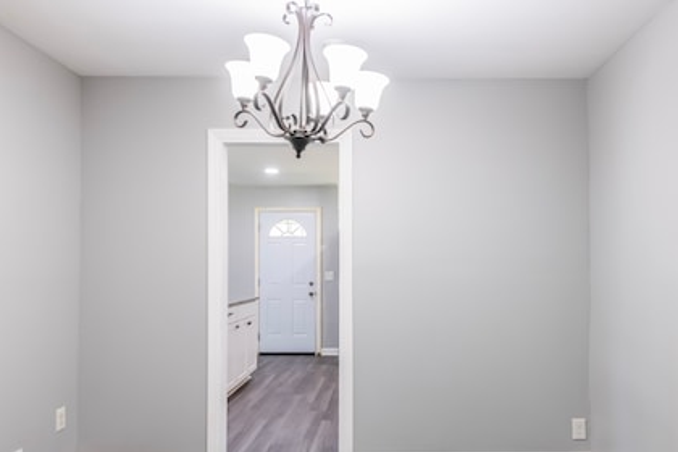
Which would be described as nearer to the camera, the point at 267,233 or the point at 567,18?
the point at 567,18

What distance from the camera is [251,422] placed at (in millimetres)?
4042

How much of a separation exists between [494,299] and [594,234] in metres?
0.72

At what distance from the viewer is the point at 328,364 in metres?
6.54

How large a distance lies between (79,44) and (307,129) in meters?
1.54

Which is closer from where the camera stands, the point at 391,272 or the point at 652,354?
the point at 652,354

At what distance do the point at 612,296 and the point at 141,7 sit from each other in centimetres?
280

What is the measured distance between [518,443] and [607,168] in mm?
1732

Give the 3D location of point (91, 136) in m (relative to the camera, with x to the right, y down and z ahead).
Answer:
(-1.51, -0.54, 3.34)

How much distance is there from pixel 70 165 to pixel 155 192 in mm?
503

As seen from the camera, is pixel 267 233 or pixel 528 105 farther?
pixel 267 233

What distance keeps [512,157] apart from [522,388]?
1433 millimetres

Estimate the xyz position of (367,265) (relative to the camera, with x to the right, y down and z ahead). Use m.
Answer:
(0.18, 0.25, 3.13)

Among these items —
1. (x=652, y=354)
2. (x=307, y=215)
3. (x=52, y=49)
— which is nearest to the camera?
(x=652, y=354)

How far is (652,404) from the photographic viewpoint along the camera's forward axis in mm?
2232

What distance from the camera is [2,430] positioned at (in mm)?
2610

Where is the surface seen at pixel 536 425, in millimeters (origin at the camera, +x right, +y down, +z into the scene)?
(1229, 1237, 2975)

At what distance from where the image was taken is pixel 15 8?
259cm

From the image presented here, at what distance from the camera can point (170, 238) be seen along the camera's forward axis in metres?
3.24

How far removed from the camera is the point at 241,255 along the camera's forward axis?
7593 mm

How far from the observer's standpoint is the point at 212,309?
10.5ft

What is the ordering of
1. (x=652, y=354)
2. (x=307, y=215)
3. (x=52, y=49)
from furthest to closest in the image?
1. (x=307, y=215)
2. (x=52, y=49)
3. (x=652, y=354)

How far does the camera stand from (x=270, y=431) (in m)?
3.78
